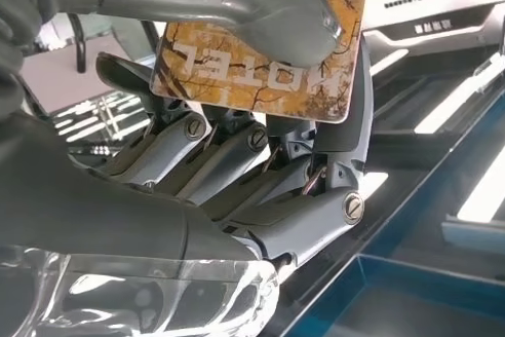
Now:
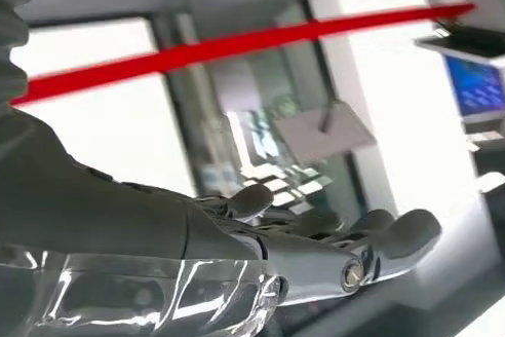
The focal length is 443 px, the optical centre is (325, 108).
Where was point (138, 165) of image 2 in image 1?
out of view
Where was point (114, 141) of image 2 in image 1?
out of view
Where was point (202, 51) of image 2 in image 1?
out of view
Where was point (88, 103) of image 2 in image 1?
out of view
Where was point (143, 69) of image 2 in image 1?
out of view
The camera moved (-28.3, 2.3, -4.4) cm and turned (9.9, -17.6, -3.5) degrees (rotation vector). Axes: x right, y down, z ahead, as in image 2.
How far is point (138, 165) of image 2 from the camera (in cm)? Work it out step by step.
Same point in image 1: out of view, so can't triangulate
Depth by eye ≈ 288.5 cm
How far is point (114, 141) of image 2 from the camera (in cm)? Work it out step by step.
Same point in image 1: out of view, so can't triangulate
Depth by eye ≈ 283.5 cm
